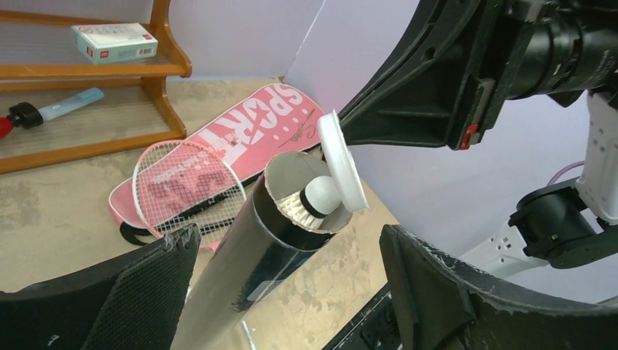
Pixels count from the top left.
What's the camera's distance to the lid at x=337, y=154?
I'd estimate 6.7 inches.
Looking at this frame, how far are the fingertips from the white feather shuttlecock?
I estimate 1.8 inches.
Which way must you shift to be aligned with the lid at x=337, y=154: left or right?
It's right for the lid at x=337, y=154.
